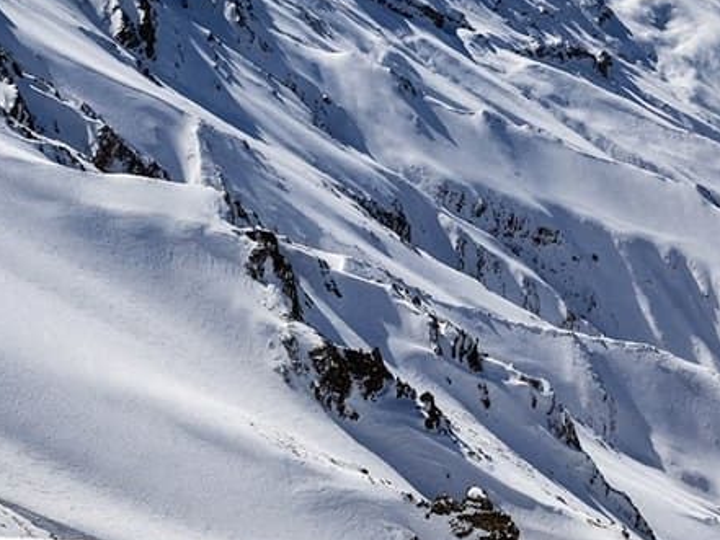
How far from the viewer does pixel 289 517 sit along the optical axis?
4420cm

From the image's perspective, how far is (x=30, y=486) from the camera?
38881mm

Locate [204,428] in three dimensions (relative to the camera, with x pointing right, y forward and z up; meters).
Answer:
(-6.82, 46.06, -7.00)

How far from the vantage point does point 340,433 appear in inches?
2194

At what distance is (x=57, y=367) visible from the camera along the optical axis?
150 ft

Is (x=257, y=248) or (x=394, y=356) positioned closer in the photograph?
(x=257, y=248)

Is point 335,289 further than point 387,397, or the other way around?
point 335,289

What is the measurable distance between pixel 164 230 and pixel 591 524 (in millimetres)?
30313

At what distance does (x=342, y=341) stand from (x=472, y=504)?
24435 mm

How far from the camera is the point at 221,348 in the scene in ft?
187

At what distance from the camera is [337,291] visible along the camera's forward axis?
261 ft

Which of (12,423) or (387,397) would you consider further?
(387,397)

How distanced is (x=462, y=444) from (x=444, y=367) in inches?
611

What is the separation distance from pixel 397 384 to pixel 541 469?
17.0 m

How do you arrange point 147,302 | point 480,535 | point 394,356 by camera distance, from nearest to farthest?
point 480,535 → point 147,302 → point 394,356

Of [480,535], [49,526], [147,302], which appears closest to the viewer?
[49,526]

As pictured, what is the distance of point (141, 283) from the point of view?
58.1m

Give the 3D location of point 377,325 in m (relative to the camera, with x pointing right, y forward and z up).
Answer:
(1.42, 78.71, -4.21)

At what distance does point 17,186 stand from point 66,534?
27.1 meters

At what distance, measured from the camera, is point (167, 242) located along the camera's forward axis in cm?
6143

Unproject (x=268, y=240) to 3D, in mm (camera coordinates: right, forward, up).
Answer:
(-5638, 64742, 1817)

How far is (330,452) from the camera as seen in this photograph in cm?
5218

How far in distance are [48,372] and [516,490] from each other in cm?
2880
